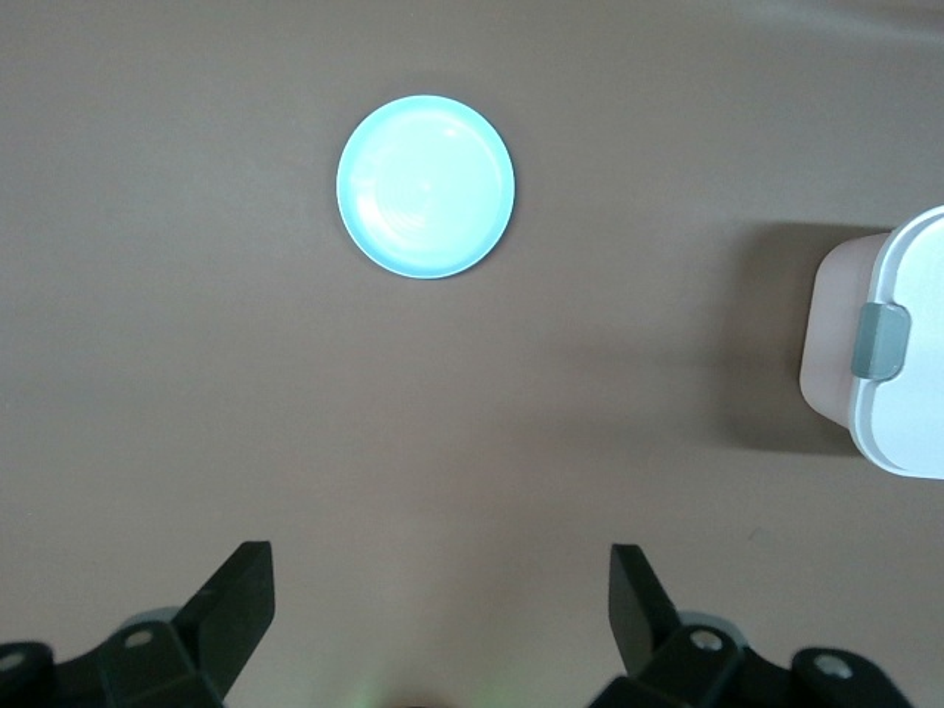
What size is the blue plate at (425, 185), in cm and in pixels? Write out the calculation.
Physical size ≈ 18.6 cm
Edge pixels: (384, 105), (466, 268)
Size in the image = √((466 - 384)² + (268 - 105)²) = 182 px
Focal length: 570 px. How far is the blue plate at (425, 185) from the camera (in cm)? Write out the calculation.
Distance from the camera = focal length · physical size / size in the image = 570 · 18.6 / 182 = 58.3 cm
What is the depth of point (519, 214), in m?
0.62
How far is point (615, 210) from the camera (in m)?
0.61
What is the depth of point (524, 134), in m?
0.60
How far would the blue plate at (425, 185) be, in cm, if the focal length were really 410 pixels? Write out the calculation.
Distance from the camera = focal length · physical size / size in the image = 410 · 18.6 / 182 = 41.9 cm
